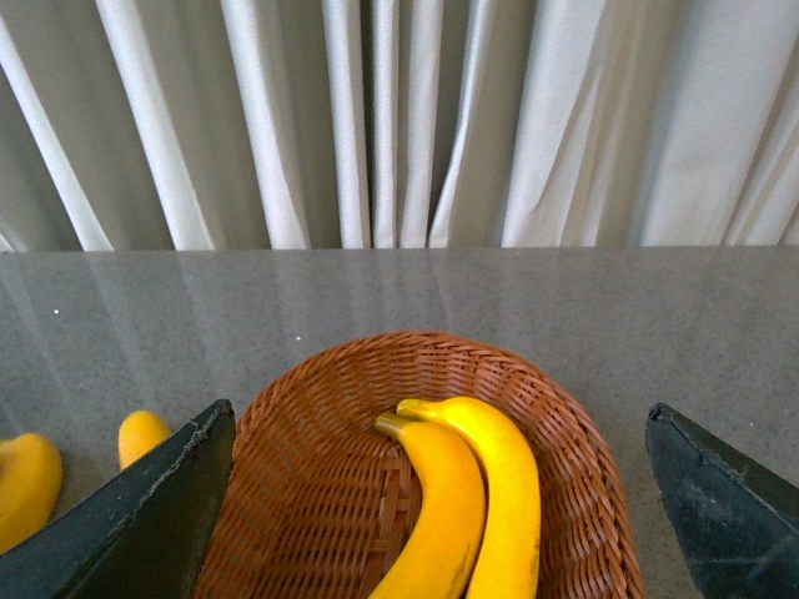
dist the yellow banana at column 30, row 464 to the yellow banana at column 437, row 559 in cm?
Around 29 cm.
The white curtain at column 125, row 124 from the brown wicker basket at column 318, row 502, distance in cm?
Approximately 55 cm.
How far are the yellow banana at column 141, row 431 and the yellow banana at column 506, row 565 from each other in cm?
Roughly 27 cm in a straight line.
